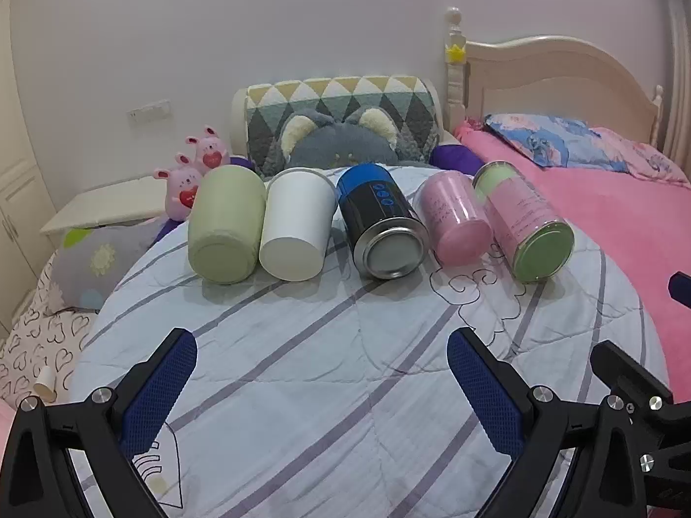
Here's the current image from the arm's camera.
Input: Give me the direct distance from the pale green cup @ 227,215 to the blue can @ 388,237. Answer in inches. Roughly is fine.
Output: About 5 in.
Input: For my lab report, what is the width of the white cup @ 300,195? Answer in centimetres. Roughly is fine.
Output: Maybe 6 cm.
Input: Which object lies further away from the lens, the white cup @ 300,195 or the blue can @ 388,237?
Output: The white cup, I'd say.
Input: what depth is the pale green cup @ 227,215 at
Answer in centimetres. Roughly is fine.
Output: It's 24 cm away.
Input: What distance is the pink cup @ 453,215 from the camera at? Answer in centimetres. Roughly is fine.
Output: Looks like 23 cm.
